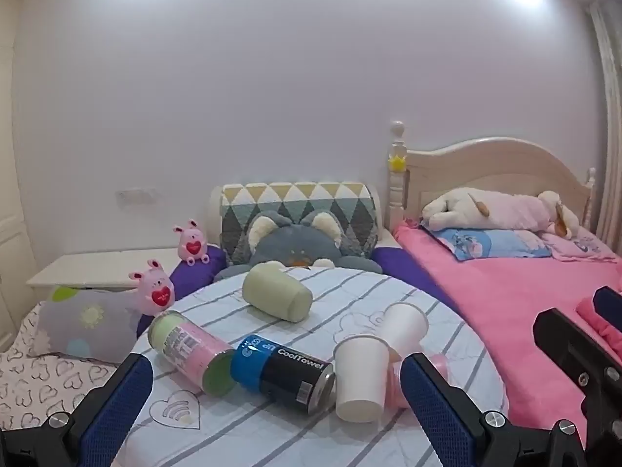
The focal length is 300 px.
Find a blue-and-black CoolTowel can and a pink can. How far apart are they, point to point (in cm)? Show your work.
Blue-and-black CoolTowel can: at (271, 369), depth ≈ 32.1 cm
Pink can: at (201, 356), depth ≈ 33.3 cm
Offset across the image ≈ 8.3 cm
Depth offset = 33.3 - 32.1 = 1.2 cm
Distance = √(offset across the image² + depth offset²) = √(8.3² + 1.2²) = 8.4 cm
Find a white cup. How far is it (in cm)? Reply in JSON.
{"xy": [360, 356], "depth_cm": 32.1}
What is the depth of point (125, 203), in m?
1.45
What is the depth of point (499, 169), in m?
1.22
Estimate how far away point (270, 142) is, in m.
1.29
